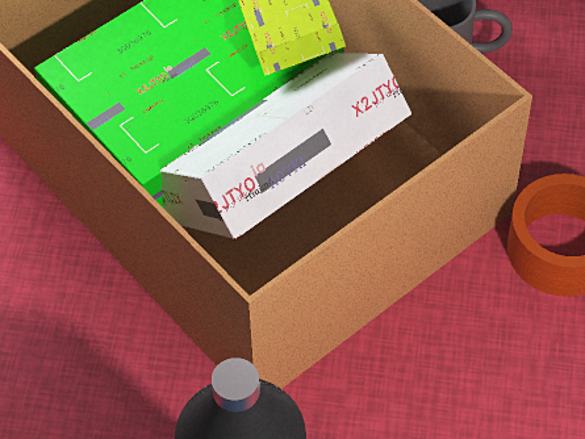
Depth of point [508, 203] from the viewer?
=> Measured from the camera, point [508, 203] is 1.44 m away.
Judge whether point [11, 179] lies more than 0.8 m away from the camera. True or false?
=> true
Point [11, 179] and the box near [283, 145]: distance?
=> Taking depth into account, point [11, 179] and the box near [283, 145] are 0.30 m apart.
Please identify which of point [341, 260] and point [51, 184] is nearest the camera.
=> Measured from the camera, the closer of point [341, 260] and point [51, 184] is point [341, 260].
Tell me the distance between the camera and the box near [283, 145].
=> The box near [283, 145] appears at a camera distance of 1.32 m.
